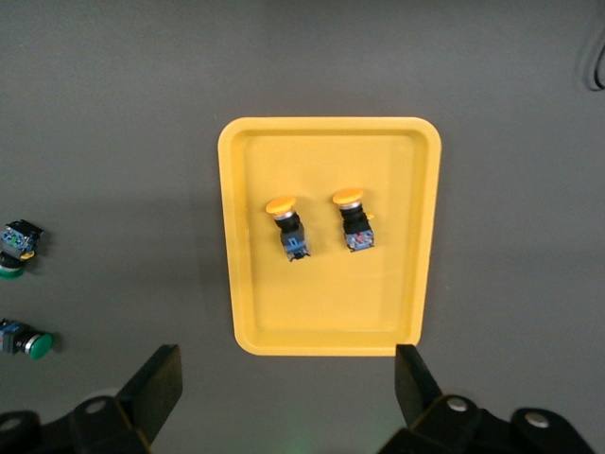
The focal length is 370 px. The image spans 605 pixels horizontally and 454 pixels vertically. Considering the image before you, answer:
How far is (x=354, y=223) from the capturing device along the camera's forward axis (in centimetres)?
46.4

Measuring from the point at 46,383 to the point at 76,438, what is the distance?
66.1 cm

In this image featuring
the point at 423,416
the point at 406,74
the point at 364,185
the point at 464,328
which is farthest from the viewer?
the point at 464,328

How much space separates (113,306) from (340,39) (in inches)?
19.26

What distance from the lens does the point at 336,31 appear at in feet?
1.378

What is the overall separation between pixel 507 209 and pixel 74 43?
0.580 meters

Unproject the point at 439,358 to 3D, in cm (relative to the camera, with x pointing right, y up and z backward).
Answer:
(20.8, -20.2, -56.5)

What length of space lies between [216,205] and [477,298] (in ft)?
1.297

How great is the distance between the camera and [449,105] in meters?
0.443

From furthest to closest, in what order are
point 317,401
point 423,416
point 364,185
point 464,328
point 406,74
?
1. point 317,401
2. point 464,328
3. point 364,185
4. point 406,74
5. point 423,416

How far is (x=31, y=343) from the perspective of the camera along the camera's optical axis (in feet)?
1.770

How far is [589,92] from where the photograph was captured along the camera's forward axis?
1.422ft

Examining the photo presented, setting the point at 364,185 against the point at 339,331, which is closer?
the point at 364,185

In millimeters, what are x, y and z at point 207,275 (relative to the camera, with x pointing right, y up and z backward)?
(-141, -68, -528)

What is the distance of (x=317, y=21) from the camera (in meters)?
0.417

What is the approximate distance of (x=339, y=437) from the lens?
24.52 inches

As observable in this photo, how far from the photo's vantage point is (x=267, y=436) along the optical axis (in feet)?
2.055

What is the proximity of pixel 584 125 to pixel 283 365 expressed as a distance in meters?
0.528

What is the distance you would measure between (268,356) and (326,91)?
397 mm

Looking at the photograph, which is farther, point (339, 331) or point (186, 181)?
point (339, 331)

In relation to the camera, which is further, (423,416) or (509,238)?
(509,238)

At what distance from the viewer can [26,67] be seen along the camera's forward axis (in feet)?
1.450

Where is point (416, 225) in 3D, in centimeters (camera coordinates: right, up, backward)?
(14.6, 0.4, -48.1)
